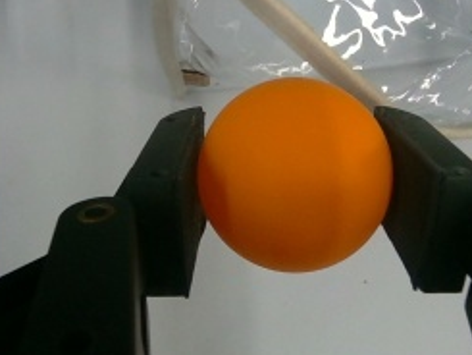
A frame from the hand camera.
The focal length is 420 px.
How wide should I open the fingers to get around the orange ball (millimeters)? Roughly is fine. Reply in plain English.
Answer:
The real-world width of the orange ball is close to 42 mm.
